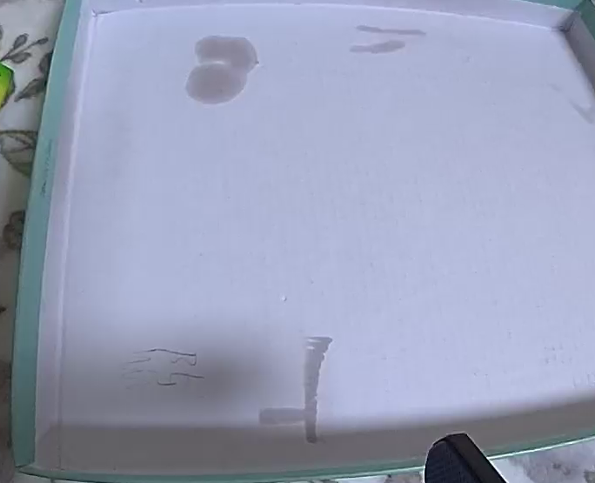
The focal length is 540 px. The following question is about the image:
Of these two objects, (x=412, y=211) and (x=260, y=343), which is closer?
(x=260, y=343)

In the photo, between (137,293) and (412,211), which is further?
(412,211)

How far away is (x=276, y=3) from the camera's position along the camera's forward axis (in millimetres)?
267

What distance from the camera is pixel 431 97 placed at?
25.0 centimetres

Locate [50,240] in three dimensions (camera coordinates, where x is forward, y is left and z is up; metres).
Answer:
(0.187, 0.093, 0.001)

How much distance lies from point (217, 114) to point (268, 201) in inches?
1.93

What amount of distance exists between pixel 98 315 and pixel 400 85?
0.174 meters

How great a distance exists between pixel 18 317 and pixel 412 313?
0.143 meters

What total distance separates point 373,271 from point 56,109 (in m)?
0.144

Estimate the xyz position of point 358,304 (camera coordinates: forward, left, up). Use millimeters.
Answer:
(201, -23, -23)

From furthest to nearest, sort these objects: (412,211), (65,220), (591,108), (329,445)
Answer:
(591,108)
(412,211)
(65,220)
(329,445)

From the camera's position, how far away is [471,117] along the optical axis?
0.815 ft

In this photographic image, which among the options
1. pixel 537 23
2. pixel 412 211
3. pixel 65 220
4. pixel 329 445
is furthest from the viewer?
pixel 537 23

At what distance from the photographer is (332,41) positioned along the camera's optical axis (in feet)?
0.850

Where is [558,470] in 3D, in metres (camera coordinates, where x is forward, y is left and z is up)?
(0.185, -0.110, -0.088)

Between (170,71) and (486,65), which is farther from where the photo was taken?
(486,65)

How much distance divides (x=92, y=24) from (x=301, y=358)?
0.198 m

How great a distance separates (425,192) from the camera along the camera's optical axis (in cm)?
22.6

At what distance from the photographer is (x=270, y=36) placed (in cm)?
25.6

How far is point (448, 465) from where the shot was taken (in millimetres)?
98

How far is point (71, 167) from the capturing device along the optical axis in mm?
212

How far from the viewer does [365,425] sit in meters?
0.182
